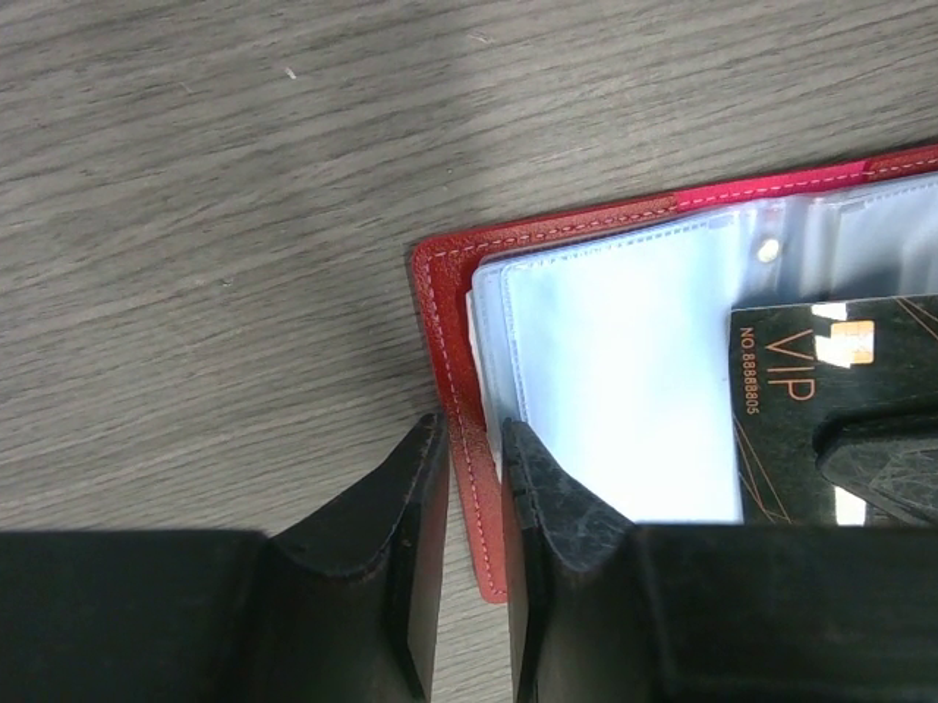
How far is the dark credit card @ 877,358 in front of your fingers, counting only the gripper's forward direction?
Only counting the approach direction, the dark credit card @ 877,358 is forward of the fingertip plane by 0.8 cm.

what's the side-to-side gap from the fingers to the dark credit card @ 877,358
I need to move sideways to line up with the dark credit card @ 877,358, and the move is 9.2 cm right.

